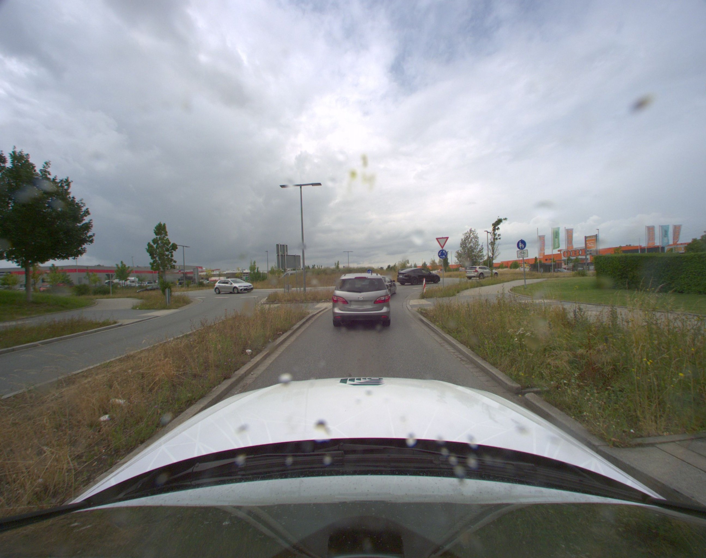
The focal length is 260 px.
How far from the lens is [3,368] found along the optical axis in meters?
5.40

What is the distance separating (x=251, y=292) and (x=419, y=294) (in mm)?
17415

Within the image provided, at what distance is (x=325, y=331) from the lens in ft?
24.0

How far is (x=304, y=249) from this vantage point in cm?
1637

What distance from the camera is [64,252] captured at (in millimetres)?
14491

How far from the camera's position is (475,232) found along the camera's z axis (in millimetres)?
62220

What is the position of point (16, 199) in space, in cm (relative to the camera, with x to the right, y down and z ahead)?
(-1718, -386, 1329)

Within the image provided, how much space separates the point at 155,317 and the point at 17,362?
21.9 feet

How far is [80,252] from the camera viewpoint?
16205mm

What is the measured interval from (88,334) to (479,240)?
218 ft

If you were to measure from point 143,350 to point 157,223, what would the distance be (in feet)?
66.8

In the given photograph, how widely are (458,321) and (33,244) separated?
21.1 metres

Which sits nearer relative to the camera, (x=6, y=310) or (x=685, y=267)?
(x=685, y=267)

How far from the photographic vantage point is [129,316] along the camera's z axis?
12726 mm

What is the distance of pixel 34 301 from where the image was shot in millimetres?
14682

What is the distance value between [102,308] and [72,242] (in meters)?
4.04

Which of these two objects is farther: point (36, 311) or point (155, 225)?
point (155, 225)

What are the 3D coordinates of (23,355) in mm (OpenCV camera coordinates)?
(-8185, 1880, 6470)

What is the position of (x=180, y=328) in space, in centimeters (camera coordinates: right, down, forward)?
(-585, 166, 874)

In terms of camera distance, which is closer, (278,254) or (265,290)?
(278,254)

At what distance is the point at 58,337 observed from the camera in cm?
819

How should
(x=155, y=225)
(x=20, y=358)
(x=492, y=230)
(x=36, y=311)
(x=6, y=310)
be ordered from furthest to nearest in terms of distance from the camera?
(x=492, y=230) → (x=155, y=225) → (x=36, y=311) → (x=6, y=310) → (x=20, y=358)

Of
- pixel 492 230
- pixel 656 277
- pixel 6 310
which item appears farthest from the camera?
pixel 492 230
